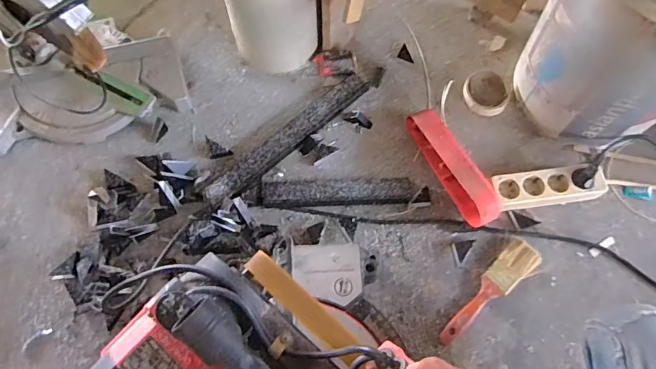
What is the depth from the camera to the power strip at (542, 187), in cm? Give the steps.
Edge pixels: (497, 193), (607, 179)
True size across the view ~ 19.5 cm
Size in the image = sqrt((607 - 497)**2 + (193 - 179)**2) = 111 px
Focal length ~ 460 px
Depth = focal length * true size / size in the image = 460 * 19.5 / 111 = 80.8 cm
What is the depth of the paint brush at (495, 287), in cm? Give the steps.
Edge pixels: (527, 242), (445, 346)
True size across the view ~ 21.9 cm
Size in the image = sqrt((527 - 445)**2 + (346 - 242)**2) = 132 px
Depth = focal length * true size / size in the image = 460 * 21.9 / 132 = 76.3 cm
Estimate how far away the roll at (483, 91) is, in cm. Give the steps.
Edge pixels: (462, 94), (509, 94)
True size across the view ~ 9.3 cm
Size in the image = 509 - 462 = 47 px
Depth = focal length * true size / size in the image = 460 * 9.3 / 47 = 91.0 cm
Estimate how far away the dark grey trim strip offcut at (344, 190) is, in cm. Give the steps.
Edge pixels: (261, 194), (429, 190)
True size across the view ~ 30.0 cm
Size in the image = sqrt((429 - 261)**2 + (194 - 190)**2) = 168 px
Depth = focal length * true size / size in the image = 460 * 30.0 / 168 = 82.1 cm
